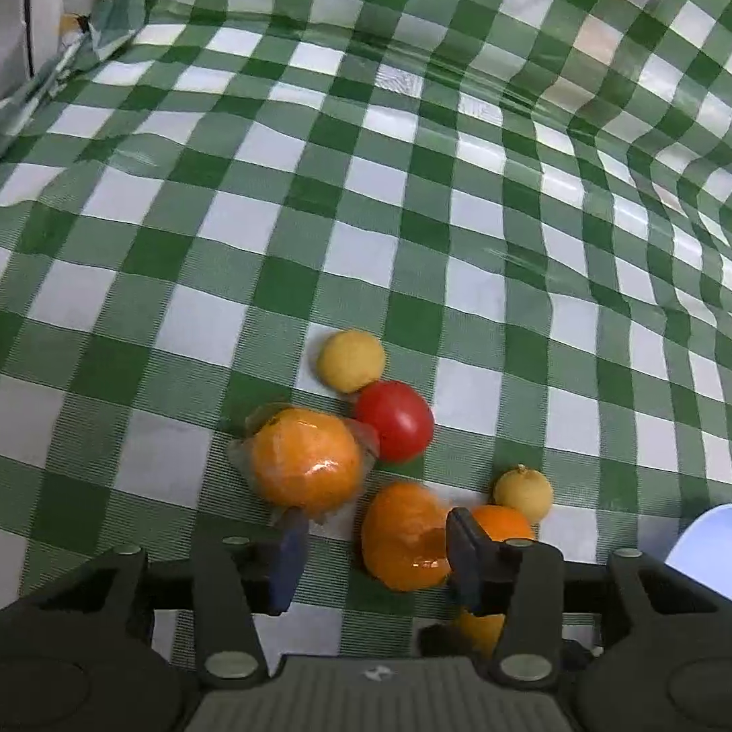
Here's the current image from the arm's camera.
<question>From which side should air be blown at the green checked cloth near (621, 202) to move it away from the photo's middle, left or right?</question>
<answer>left</answer>
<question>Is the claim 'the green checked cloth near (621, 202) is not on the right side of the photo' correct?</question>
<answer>no</answer>
